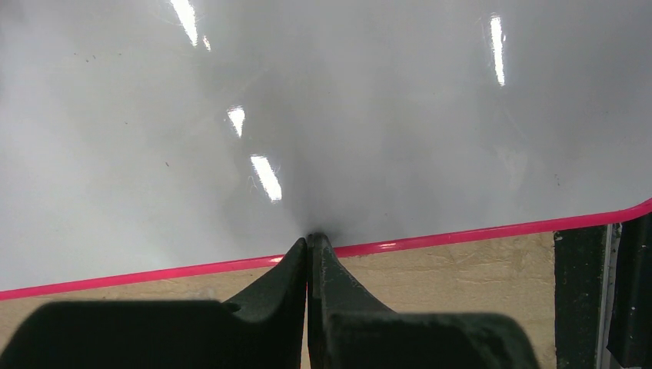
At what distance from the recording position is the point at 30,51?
0.119m

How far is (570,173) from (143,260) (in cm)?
19.4

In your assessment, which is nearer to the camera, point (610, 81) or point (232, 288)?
point (610, 81)

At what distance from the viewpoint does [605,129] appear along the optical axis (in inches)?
4.80

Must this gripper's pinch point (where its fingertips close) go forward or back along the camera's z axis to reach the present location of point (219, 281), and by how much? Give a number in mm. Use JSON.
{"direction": "forward", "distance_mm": 20}

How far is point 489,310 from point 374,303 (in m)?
0.131

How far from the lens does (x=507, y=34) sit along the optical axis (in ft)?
0.359

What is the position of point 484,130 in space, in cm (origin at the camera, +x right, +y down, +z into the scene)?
(5.8, -2.2, 12.4)

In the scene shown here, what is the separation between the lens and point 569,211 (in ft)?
0.453

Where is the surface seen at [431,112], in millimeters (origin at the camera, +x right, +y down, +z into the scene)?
(37, -28, 122)

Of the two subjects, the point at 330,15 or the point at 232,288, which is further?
the point at 232,288

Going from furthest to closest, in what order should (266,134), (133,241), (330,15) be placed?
(133,241), (266,134), (330,15)

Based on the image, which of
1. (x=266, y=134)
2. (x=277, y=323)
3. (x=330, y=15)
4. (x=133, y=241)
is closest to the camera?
(x=277, y=323)

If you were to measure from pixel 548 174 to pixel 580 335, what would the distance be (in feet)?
0.362

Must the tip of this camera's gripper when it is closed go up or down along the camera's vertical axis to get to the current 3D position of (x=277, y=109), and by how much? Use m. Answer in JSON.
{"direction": "up", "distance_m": 0.054}

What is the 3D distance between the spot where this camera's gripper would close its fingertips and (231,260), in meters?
0.043

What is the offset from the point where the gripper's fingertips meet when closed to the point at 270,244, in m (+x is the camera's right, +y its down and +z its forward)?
(-0.020, 0.002, 0.005)

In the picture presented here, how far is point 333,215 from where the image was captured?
0.144m

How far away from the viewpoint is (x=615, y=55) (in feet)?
0.364

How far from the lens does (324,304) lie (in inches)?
3.04

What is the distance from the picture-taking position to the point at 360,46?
0.113 metres

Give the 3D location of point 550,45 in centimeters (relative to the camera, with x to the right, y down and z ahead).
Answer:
(7.4, -4.8, 11.0)

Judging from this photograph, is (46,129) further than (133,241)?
No

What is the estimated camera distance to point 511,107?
0.120 metres

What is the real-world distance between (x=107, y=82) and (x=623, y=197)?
0.209m

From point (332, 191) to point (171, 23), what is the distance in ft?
0.278

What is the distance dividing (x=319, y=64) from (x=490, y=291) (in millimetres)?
137
